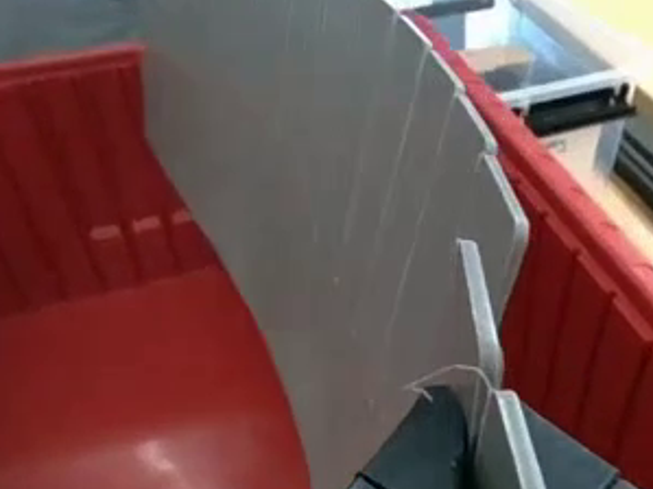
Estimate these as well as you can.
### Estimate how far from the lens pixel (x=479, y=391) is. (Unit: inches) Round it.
around 4 in

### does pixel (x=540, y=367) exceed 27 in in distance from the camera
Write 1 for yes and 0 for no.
0

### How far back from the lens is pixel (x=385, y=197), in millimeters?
around 174 mm

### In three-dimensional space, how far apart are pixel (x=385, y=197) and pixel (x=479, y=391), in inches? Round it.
around 3 in

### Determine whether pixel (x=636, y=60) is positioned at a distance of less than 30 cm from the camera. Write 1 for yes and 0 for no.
0

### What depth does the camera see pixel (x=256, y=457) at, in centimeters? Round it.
around 45 cm

